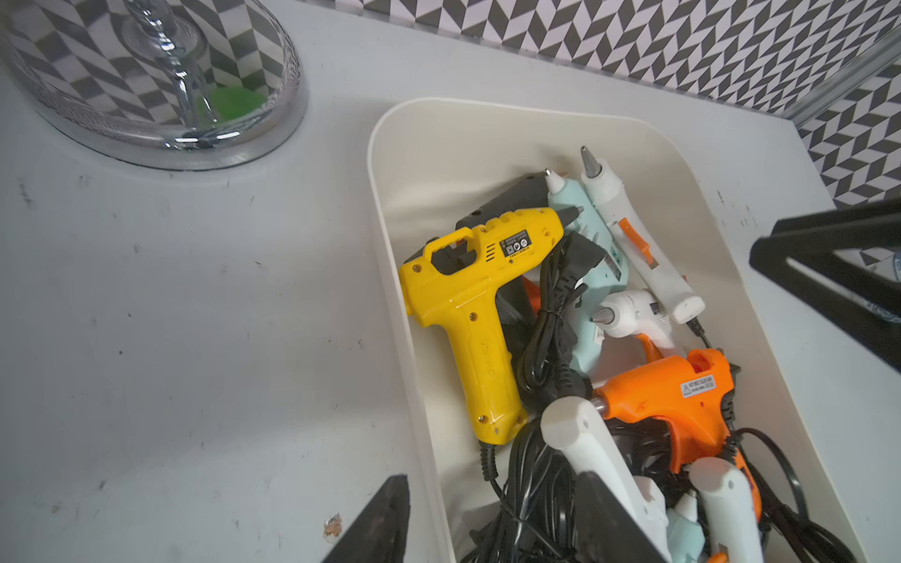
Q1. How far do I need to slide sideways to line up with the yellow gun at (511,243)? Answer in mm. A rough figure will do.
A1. 31 right

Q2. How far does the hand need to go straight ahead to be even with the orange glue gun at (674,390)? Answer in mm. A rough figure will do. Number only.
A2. 95

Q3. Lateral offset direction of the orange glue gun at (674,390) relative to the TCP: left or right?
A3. right

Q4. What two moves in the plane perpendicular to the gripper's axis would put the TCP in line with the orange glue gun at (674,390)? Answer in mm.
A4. 139 right, 61 down

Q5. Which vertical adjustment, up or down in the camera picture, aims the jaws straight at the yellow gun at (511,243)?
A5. up

